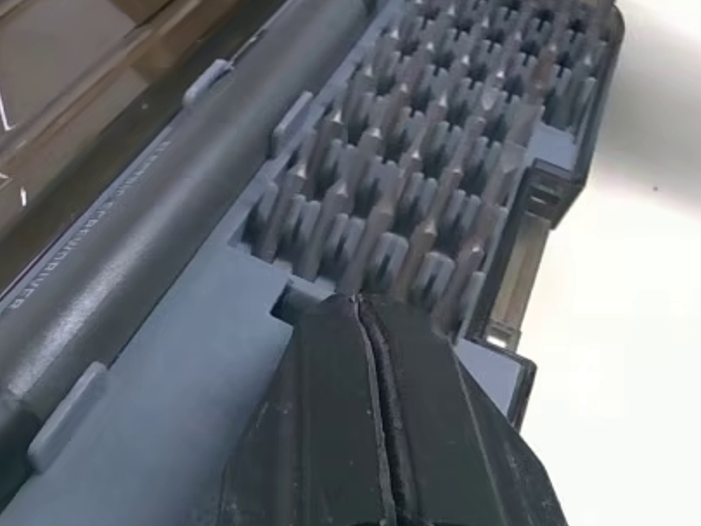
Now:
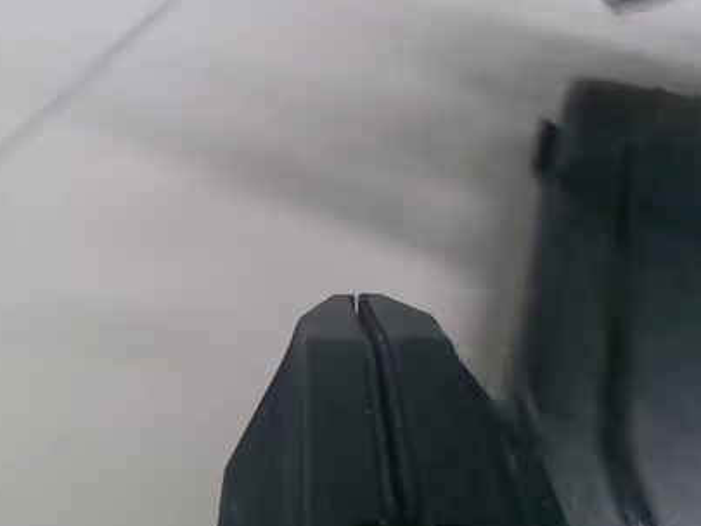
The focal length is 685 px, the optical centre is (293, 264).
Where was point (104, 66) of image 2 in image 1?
out of view
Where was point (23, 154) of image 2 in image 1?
out of view
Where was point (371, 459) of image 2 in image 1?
on the gripper
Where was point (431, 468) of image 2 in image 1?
on the gripper
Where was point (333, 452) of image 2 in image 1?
on the gripper
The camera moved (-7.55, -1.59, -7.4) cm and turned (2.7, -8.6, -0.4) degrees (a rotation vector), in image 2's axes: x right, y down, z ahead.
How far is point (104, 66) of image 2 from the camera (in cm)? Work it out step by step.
Same point in image 1: out of view, so can't triangulate
Depth ≈ 32.4 cm
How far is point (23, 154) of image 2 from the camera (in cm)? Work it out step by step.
Same point in image 1: out of view, so can't triangulate
Depth ≈ 28.6 cm
